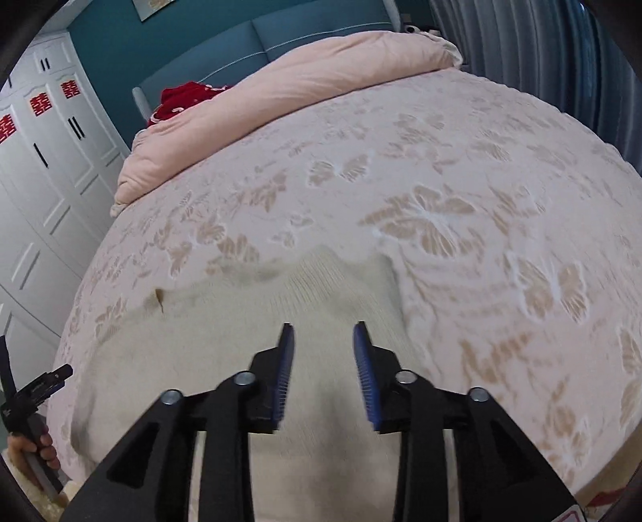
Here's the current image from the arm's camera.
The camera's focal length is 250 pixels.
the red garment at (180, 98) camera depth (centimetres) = 89.3
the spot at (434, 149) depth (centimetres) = 37.6
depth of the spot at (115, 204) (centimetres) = 80.6
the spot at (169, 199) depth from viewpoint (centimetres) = 63.0
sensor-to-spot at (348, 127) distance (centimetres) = 53.2
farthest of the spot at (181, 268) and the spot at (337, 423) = spot at (181, 268)
